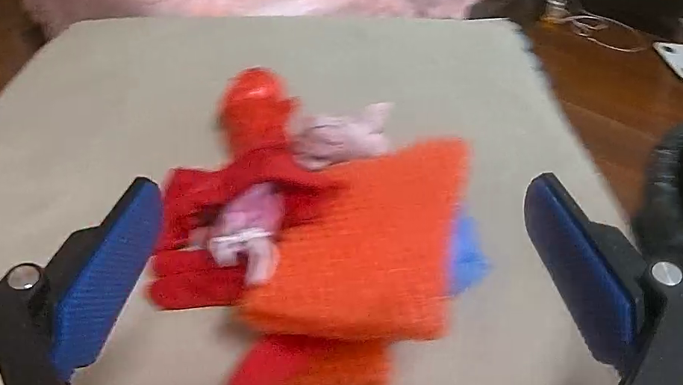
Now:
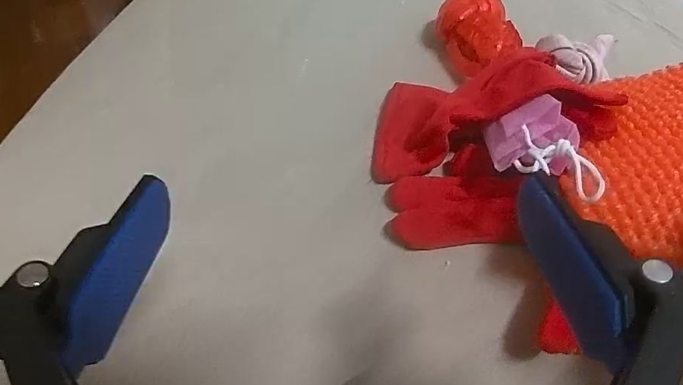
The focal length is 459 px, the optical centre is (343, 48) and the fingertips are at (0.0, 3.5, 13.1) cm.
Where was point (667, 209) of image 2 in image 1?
[346, 286]
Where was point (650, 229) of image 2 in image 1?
[316, 310]
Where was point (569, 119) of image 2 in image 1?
[278, 205]
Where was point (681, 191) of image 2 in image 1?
[368, 268]
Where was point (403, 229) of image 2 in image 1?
[155, 293]
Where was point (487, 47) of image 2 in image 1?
[253, 128]
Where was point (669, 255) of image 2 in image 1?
[333, 325]
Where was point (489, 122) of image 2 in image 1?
[217, 207]
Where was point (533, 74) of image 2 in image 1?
[261, 163]
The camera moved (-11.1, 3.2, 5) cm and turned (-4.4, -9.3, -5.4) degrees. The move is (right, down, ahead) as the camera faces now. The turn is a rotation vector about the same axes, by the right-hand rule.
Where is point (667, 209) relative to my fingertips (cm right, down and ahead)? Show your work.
In image 1: (346, 286)
Lens distortion: too large to triangulate
Depth by eye ≈ 14.2 cm
Right of the camera ≈ 13.0 cm
Down from the camera ≈ 6.5 cm
From the fingertips = (right, down, depth) − fingertips = (13.0, 6.5, 14.2) − (0.0, 3.5, 13.1) = (13.0, 3.0, 1.1) cm
Between the fingers? no
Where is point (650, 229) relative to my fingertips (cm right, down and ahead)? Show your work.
In image 1: (316, 310)
Lens distortion: too large to triangulate
Depth by eye ≈ 13.9 cm
Right of the camera ≈ 12.0 cm
Down from the camera ≈ 7.0 cm
From the fingertips = (right, down, depth) − fingertips = (12.0, 7.0, 13.9) − (0.0, 3.5, 13.1) = (12.0, 3.5, 0.8) cm
Between the fingers? no
